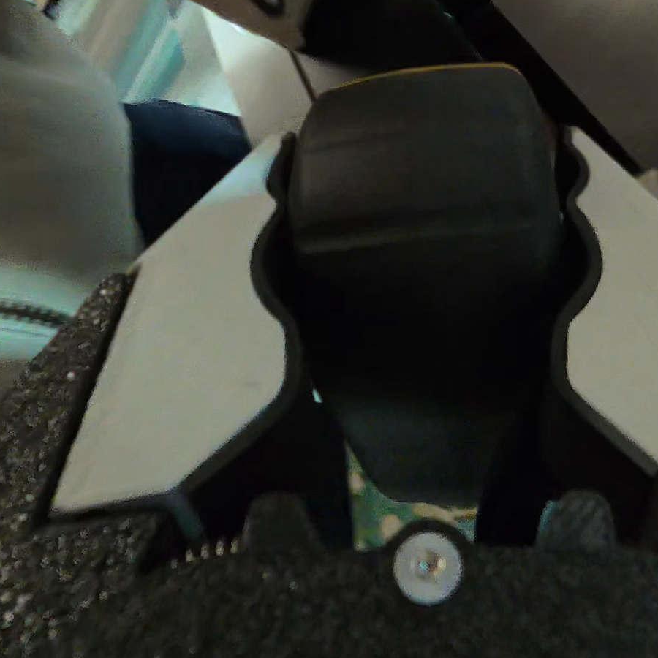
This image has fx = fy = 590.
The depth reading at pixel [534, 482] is 3.8 inches.
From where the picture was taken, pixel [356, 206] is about 3.9 inches away.
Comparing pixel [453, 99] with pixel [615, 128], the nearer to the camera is pixel [453, 99].
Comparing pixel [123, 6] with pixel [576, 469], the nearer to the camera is pixel [576, 469].
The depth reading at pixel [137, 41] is 110.9 inches.
